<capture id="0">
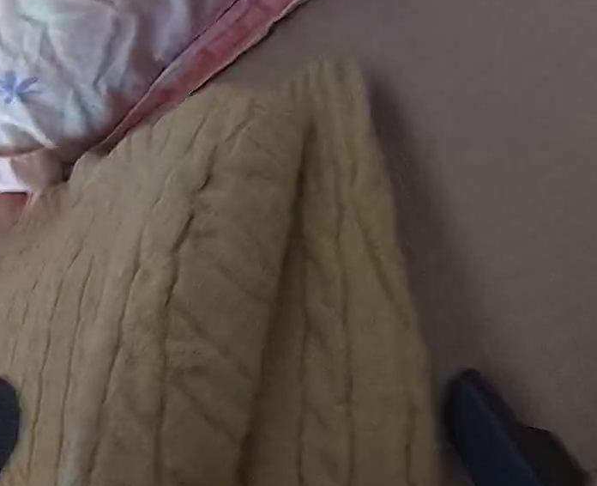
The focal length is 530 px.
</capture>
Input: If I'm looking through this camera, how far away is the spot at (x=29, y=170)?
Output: 250 mm.
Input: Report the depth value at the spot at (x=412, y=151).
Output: 148 mm.
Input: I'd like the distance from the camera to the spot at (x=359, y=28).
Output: 175 mm.
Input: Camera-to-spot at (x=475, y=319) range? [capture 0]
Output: 122 mm.
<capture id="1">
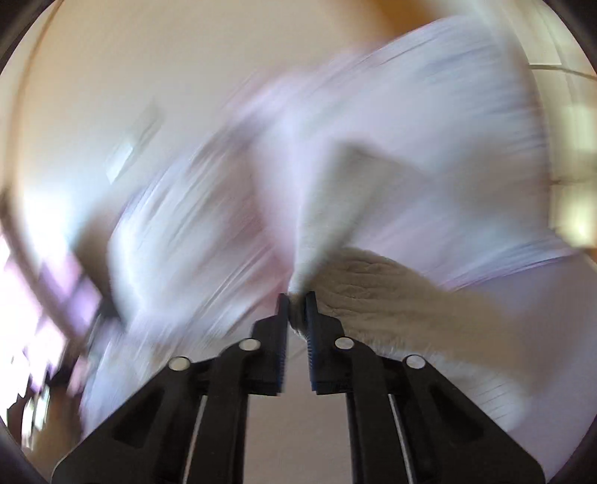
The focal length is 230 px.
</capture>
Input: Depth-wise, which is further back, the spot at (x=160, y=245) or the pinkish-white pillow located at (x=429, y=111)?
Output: The spot at (x=160, y=245).
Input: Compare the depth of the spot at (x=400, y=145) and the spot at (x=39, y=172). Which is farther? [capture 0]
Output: The spot at (x=39, y=172).
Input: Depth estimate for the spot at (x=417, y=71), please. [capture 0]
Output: 154 mm.
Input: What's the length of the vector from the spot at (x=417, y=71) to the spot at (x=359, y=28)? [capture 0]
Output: 34 mm.
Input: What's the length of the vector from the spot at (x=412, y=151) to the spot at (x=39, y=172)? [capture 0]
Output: 198 mm.
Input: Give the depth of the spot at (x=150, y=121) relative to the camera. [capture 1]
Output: 434 mm.
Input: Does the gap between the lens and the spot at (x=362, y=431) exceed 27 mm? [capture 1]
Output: Yes.
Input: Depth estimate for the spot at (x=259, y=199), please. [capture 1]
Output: 345 mm.
